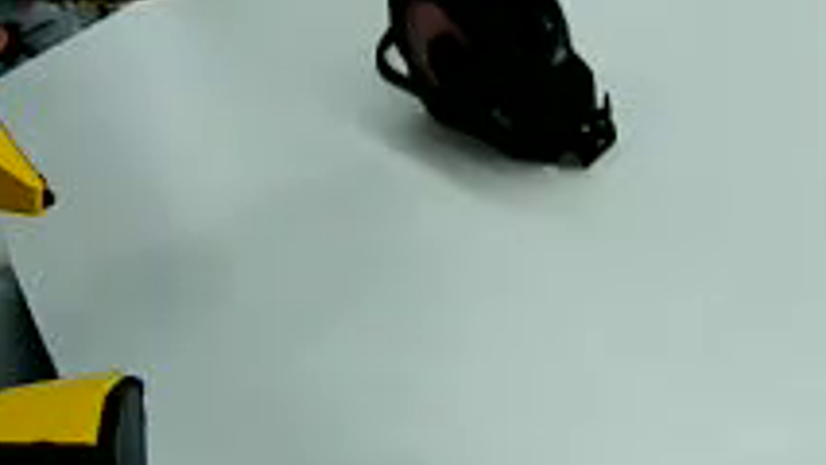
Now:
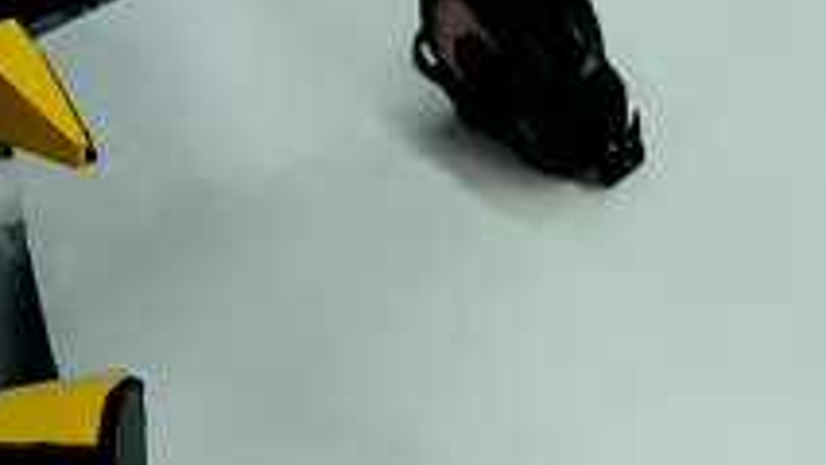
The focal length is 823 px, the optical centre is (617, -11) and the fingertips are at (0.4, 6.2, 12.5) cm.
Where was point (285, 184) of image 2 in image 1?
[262, 201]
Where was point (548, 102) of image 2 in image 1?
[521, 93]
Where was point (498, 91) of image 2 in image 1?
[470, 89]
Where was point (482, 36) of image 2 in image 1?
[456, 35]
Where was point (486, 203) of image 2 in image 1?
[466, 199]
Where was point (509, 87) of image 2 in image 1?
[482, 83]
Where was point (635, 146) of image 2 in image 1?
[607, 127]
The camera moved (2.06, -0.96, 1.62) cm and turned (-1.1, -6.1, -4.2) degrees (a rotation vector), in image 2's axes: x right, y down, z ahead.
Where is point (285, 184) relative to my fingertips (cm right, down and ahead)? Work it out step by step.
In image 1: (262, 201)
Lens distortion: large, but it mostly cancels out here
With the camera's turn undone = (262, 201) rotated by (1.1, 6.1, 4.2) degrees = (350, 154)
Disparity in x = 350 - 285 = 65 px
Pixels from centre = 350 - 617 = -267 px
Depth = (focal length * move right - pixels from centre * move ahead) / disparity = (823 * 2.06 - (-267) * 1.62) / 65 = (1695.38 - (-432.54)) / 65 = 2127.92 / 65 = 32.7 cm
Right of the camera ~ -14.4 cm
Down from the camera ~ 8.4 cm
Offset = (right, down, depth) - fingertips = (-14.4, 8.4, 32.7) - (0.4, 6.2, 12.5) = (-14.8, 2.2, 20.2) cm
Would closing now pinch that exact spot? no
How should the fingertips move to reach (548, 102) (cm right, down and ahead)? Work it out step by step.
In image 1: (521, 93)
Lens distortion: small
With the camera's turn undone = (521, 93) rotated by (1.1, 6.1, 4.2) degrees = (602, 72)
Disparity in x = 602 - 548 = 54 px
Pixels from centre = 602 - 617 = -15 px
Depth = (focal length * move right - pixels from centre * move ahead) / disparity = (823 * 2.06 - (-15) * 1.62) / 54 = (1695.38 - (-24.3)) / 54 = 1719.68 / 54 = 31.8 cm
Right of the camera = (x - centre x) * depth / focal length = (548 - 617) * 31.8 / 823 = -2.7 cm
Down from the camera = (y - centre y) * depth / focal length = (102 - (-11)) * 31.8 / 823 = 4.4 cm
Offset = (right, down, depth) - fingertips = (-2.7, 4.4, 31.8) - (0.4, 6.2, 12.5) = (-3.1, -1.8, 19.3) cm
Would closing now pinch that exact spot? no
